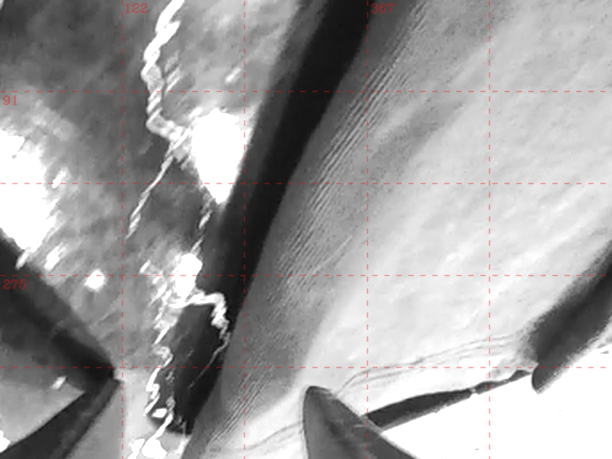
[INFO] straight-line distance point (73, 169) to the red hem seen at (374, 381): 121 mm
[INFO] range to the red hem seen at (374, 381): 194 mm
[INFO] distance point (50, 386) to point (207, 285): 38 mm
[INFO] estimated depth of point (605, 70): 141 mm
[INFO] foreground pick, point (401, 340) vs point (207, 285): Point (207, 285)
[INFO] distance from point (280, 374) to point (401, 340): 49 mm
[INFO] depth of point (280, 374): 146 mm
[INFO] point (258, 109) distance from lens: 108 mm
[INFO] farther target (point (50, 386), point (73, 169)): Point (50, 386)
